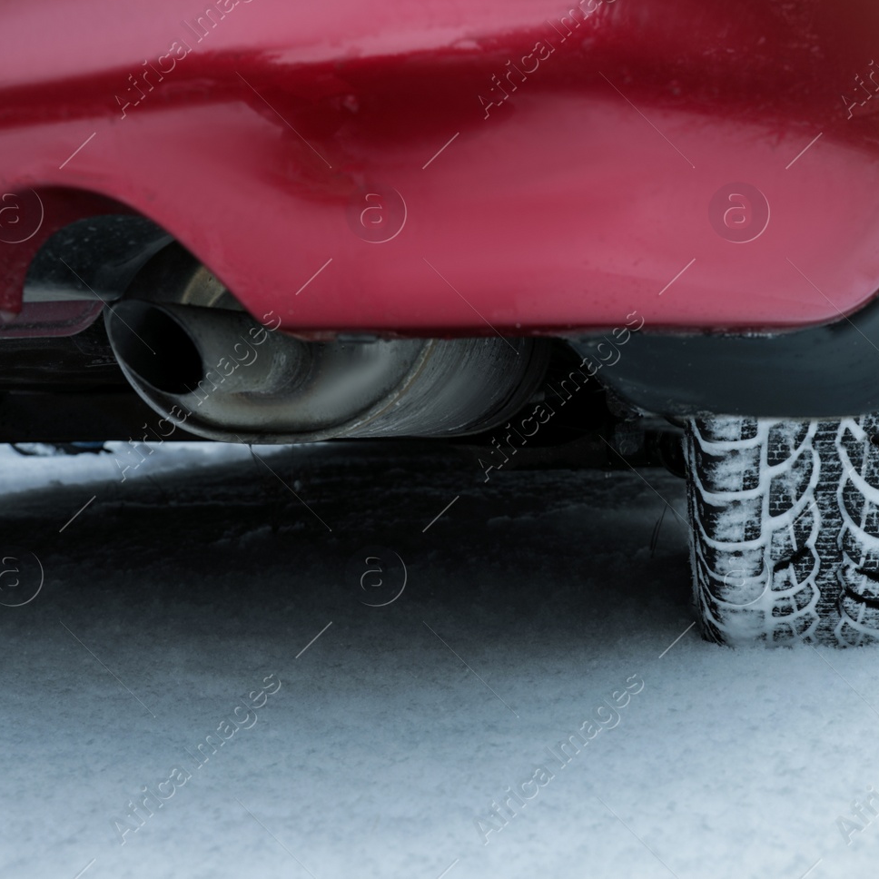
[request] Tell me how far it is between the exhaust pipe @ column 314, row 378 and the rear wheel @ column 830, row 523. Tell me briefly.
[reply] About 436 mm, straight-line.
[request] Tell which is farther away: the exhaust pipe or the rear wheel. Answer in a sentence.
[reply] That's the rear wheel.
